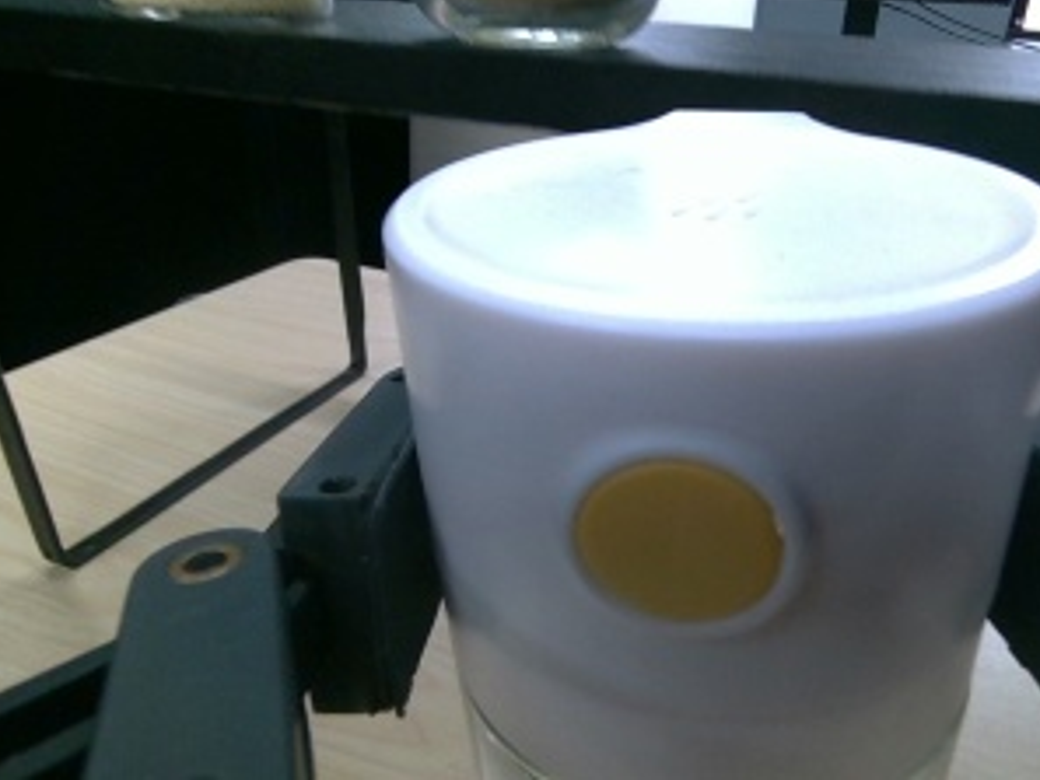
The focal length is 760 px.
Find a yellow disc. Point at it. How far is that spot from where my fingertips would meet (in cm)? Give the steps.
Where the fingertips would meet: at (688, 402), depth ≈ 11.2 cm
Yellow disc: at (677, 543), depth ≈ 5.7 cm
Forward = object depth - fingertip depth = 5.7 - 11.2 = -5.5 cm
Right of the fingertips ≈ -0.5 cm
Down from the fingertips ≈ 0.8 cm
Straight-line distance = √(forward² + right² + down²) = √((-5.5)² + (-0.5)² + 0.8²) = 5.6 cm
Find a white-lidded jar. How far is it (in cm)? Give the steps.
Position in the image: (709, 634)
Edges: (421, 445), (1027, 445)
Size in pixels = 1027 - 421 = 606 px
True size ≈ 5.3 cm
Depth = focal length × true size / size in pixels = 760 × 5.3 / 606 = 6.6 cm
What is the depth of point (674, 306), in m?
0.052
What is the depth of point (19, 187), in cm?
119.0
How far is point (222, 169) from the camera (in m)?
1.502
